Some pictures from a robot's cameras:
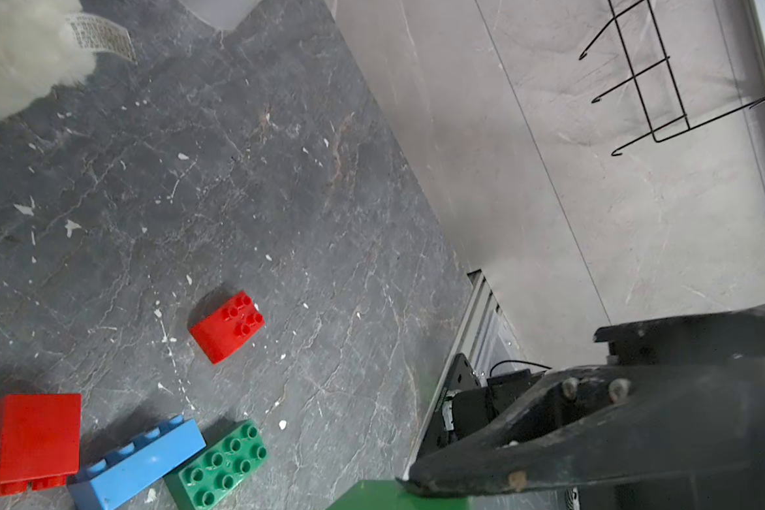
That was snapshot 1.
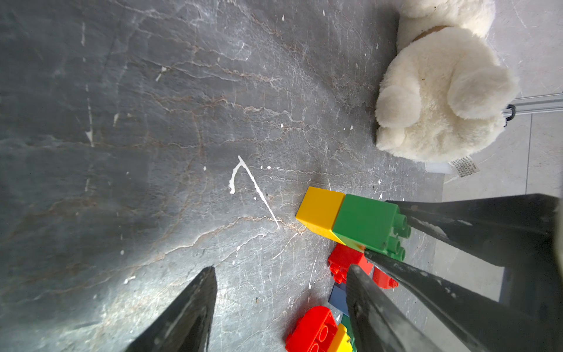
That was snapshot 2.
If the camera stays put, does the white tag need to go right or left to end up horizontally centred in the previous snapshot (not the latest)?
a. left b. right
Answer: b. right
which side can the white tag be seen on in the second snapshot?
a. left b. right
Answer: b. right
